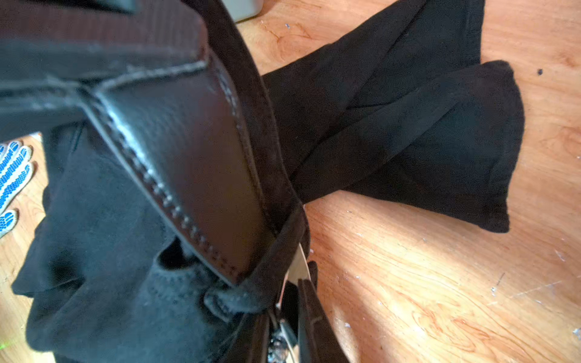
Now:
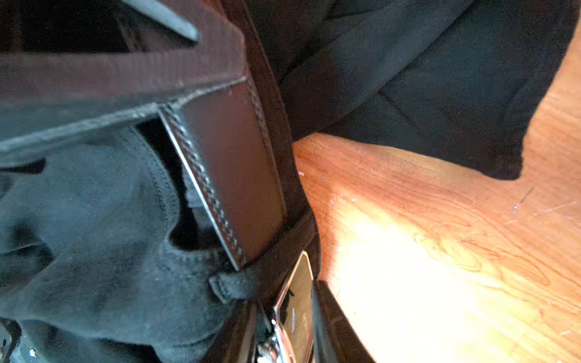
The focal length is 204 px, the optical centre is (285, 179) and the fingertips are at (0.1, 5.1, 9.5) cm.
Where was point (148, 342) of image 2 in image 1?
out of view
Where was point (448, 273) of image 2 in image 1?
[447, 352]
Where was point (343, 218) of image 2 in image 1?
[349, 294]
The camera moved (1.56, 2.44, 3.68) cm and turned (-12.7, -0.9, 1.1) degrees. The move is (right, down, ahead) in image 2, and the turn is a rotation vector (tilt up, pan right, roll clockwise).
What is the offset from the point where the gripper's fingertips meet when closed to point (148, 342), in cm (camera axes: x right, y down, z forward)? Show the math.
In image 1: out of view, so can't triangulate
Depth ≈ 9.0 cm
Right of the camera ≈ -6.1 cm
Down from the camera ≈ 6.7 cm
Offset = (right, down, depth) - fingertips = (-6.1, 6.7, 9.0) - (0.1, 5.1, 9.5) = (-6.2, 1.6, -0.5) cm
Between the fingers? no
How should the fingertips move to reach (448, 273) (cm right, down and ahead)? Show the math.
In image 1: (447, 352)
Lens distortion: small
Without the rotation = (447, 352) rotated by (12.7, 0.9, -1.1) degrees = (432, 284)
Parallax in x = 432 - 448 = -16 px
Pixels from centre = 432 - 285 = 147 px
Depth = (focal length · move right - pixels from centre · move ahead) / parallax = (204 · 1.56 - 147 · 3.68) / (-16) = (318.24 - 540.96) / (-16) = -222.72 / (-16) = 13.9 cm
Right of the camera ≈ 11.2 cm
Down from the camera ≈ 6.0 cm
Offset = (right, down, depth) - fingertips = (11.2, 6.0, 13.9) - (0.1, 5.1, 9.5) = (11.1, 0.9, 4.4) cm
Between the fingers? no
